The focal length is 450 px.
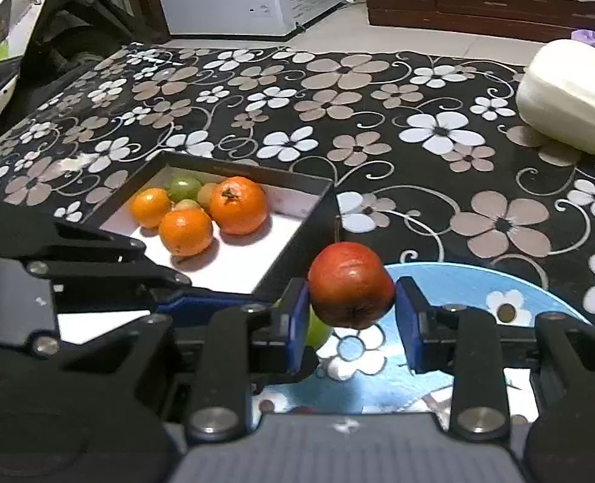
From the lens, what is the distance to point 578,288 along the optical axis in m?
0.240

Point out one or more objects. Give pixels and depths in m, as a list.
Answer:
- red fruit (351,285): 0.139 m

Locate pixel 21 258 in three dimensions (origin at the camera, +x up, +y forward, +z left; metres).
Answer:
(-0.010, 0.149, 0.104)

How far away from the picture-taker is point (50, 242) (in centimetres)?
16.4

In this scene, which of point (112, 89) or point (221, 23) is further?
point (221, 23)

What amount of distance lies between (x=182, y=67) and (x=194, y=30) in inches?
67.42

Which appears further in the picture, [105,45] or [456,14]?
[456,14]

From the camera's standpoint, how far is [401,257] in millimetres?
296

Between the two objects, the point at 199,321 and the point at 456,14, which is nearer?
the point at 199,321

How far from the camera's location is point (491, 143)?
358 mm

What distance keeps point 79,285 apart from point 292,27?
1.949 m

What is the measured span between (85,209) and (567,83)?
445mm

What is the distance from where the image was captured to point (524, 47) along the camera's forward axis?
1404 millimetres

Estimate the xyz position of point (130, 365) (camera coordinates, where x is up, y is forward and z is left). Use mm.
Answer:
(-23, 77, 30)

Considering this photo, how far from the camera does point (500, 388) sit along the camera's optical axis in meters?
0.064

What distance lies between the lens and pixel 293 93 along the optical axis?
49.8 centimetres

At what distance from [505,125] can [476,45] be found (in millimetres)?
1369

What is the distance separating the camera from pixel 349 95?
0.464 m
